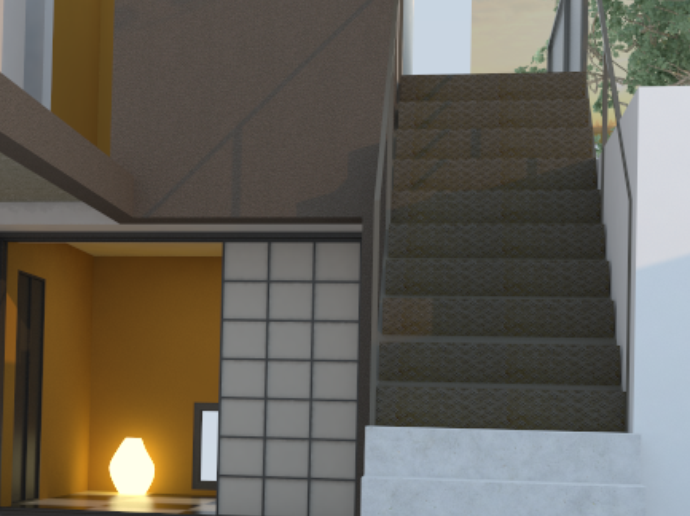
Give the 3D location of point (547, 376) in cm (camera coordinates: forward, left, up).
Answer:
(671, -94, -56)

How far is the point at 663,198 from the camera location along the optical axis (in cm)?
635

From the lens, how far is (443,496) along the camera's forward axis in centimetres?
591

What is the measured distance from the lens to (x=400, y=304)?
7.06 m

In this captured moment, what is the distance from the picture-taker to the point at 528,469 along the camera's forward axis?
6.09 m

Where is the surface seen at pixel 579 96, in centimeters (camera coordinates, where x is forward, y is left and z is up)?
(884, -140, 96)

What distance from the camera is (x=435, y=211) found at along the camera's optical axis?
7.84m

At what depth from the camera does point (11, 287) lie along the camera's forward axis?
9881 mm

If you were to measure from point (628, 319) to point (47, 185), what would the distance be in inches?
145

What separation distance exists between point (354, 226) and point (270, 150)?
0.78 meters

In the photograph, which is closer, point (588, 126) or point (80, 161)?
point (80, 161)

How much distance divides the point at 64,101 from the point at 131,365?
2378 mm

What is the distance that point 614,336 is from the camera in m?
6.98

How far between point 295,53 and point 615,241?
2.58 metres

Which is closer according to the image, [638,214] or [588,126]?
[638,214]

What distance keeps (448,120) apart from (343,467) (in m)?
2.34

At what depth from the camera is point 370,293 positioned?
336 inches

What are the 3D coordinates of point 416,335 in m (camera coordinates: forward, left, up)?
(7.04, -0.35, -0.39)

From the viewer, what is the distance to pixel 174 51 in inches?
346

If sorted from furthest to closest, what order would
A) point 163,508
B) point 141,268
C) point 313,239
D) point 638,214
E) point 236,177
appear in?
1. point 141,268
2. point 163,508
3. point 313,239
4. point 236,177
5. point 638,214

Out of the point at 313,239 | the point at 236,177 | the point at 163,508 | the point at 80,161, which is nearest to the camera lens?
the point at 80,161

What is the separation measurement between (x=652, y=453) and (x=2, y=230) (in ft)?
16.1

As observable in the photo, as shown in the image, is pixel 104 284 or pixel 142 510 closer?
pixel 142 510
